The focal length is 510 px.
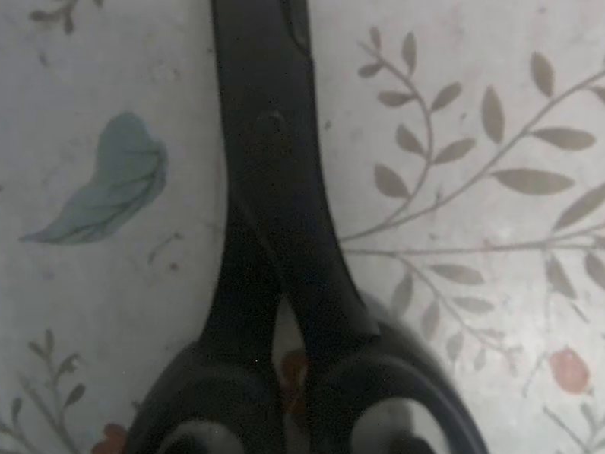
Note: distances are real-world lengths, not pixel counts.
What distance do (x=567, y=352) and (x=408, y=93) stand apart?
53mm

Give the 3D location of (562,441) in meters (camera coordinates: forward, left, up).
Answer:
(0.101, -0.049, -0.037)

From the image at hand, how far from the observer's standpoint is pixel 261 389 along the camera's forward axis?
8.7cm

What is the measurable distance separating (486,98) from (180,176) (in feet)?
0.168

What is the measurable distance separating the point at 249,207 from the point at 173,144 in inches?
0.62

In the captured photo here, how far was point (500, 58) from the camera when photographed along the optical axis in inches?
3.13

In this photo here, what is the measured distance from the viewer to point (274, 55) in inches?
2.99

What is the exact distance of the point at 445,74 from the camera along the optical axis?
0.080 metres

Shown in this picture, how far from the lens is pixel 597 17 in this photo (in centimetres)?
7.8

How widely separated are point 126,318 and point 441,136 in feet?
0.202

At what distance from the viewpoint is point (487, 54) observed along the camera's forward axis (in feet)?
0.261

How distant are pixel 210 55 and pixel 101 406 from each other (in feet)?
0.205

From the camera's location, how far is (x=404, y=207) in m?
0.087

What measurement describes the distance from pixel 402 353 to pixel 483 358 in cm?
1.7

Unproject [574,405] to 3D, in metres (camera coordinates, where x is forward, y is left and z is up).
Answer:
(0.099, -0.050, -0.030)

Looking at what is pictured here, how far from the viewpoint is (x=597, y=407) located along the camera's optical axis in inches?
3.89

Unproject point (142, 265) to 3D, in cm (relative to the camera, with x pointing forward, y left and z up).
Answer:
(8.8, 2.8, -0.6)

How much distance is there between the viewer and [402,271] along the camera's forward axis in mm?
90
